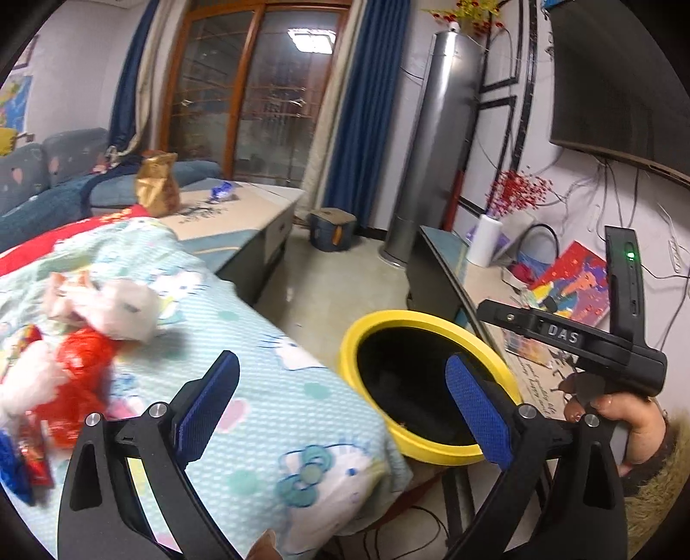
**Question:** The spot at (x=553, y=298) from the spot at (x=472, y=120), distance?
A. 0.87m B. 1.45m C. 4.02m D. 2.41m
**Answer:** B

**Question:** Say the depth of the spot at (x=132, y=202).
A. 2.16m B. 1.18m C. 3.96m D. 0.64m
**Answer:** B

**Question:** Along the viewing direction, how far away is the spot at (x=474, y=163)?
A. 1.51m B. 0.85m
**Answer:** A

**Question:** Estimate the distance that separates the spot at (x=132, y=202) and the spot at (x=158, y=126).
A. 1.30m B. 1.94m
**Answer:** A

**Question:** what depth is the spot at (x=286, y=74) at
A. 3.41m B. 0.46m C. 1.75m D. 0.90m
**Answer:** C

